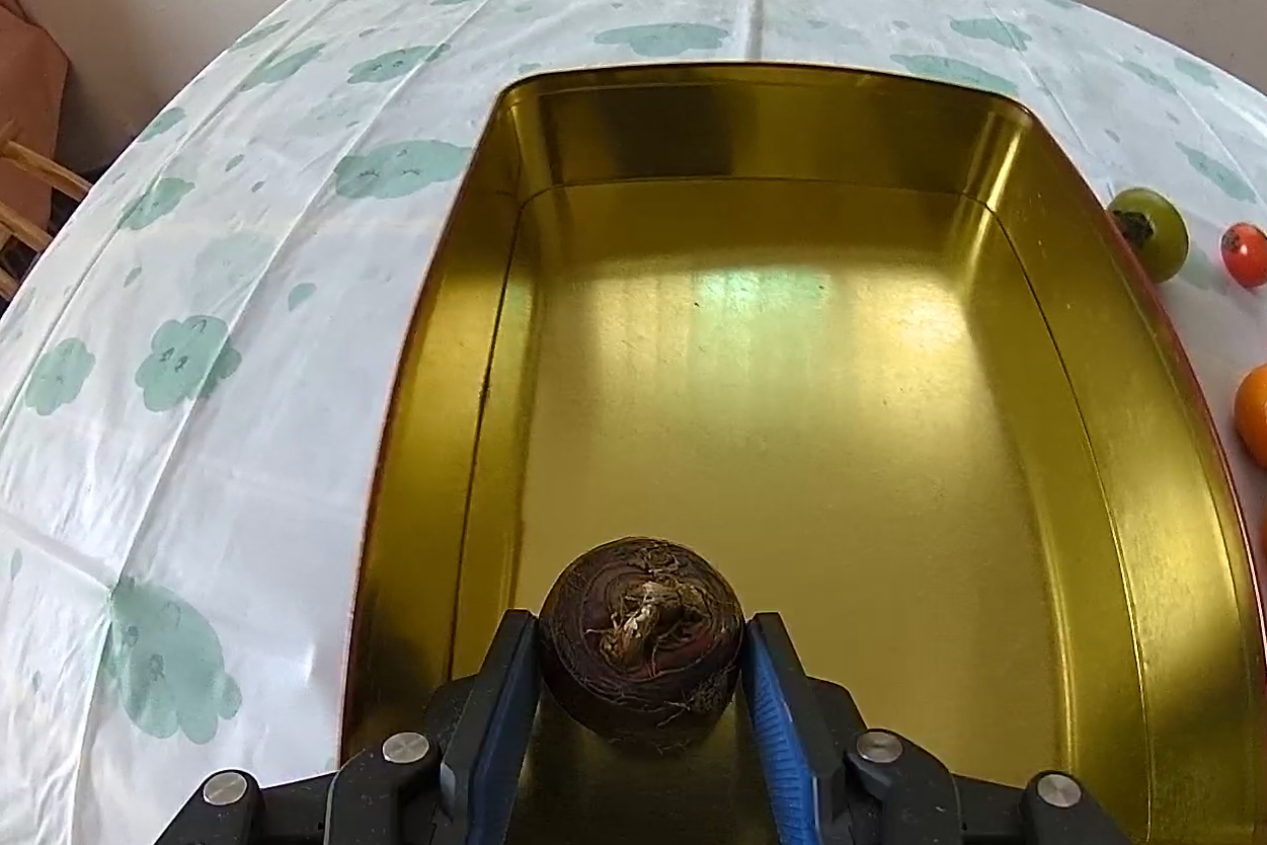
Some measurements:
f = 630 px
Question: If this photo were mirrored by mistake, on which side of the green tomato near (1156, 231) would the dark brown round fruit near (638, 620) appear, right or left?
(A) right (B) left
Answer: A

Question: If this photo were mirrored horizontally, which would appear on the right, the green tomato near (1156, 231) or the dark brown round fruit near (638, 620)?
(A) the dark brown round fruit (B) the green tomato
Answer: A

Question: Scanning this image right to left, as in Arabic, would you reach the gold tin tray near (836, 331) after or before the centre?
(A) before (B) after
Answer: A

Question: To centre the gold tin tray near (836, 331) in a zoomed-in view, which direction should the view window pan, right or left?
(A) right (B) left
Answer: A

